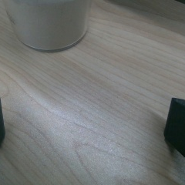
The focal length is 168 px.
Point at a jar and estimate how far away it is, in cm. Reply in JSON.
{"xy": [48, 23], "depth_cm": 8.8}
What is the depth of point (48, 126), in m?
0.08
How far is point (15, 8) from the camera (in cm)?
8.4
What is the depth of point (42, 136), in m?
0.08
